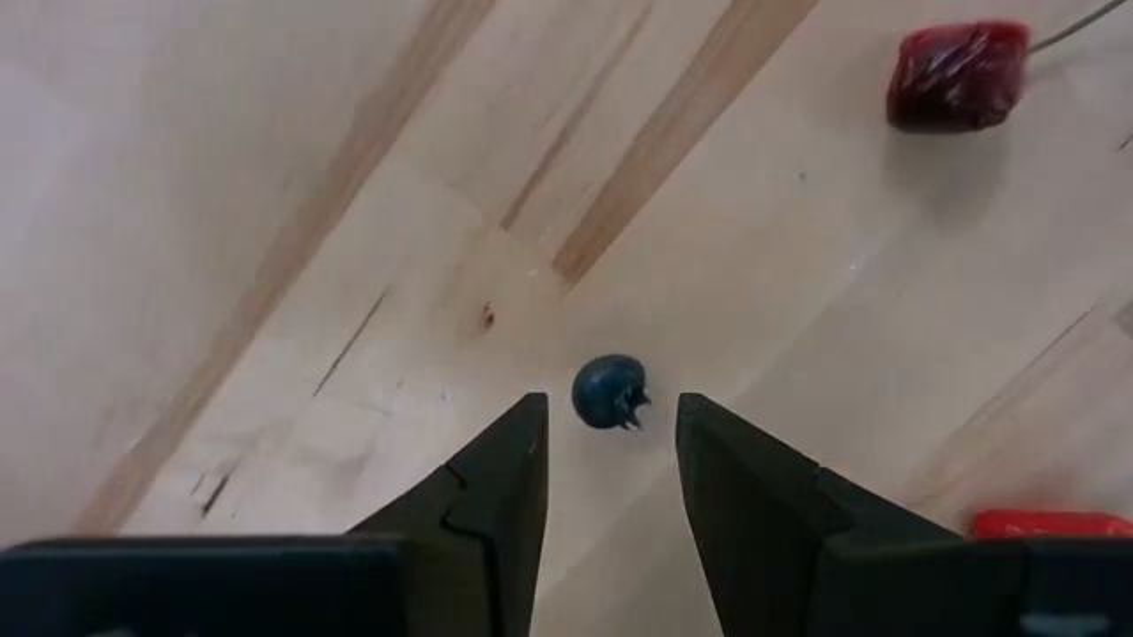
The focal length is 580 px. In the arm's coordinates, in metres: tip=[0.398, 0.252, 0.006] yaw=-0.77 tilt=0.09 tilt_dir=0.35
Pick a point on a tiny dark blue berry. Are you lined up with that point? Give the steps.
Tiny dark blue berry: pixel (609, 390)
Spot straight below the gripper: (621, 415)
Error right in the picture ≈ -0.003 m
Error up in the picture ≈ 0.006 m
Picture right, in the arm's axes = (cos(yaw), sin(yaw)) = (cos(-0.77), sin(-0.77)) = (0.718, -0.696)
Picture up, in the arm's axes = (-sin(yaw), cos(yaw)) = (0.696, 0.718)
Move = error right × picture right + error up × picture up = -0.003 × (0.718, -0.696) + 0.006 × (0.696, 0.718) = (0.002, 0.006) m
Target = tip + move = (0.398, 0.252) + (0.002, 0.006) = (0.400, 0.258) m
Distance to move = √(0.002² + 0.006²) = 0.006 m
Lined up (within 0.02 m)? 0.006 < 0.02, so yes
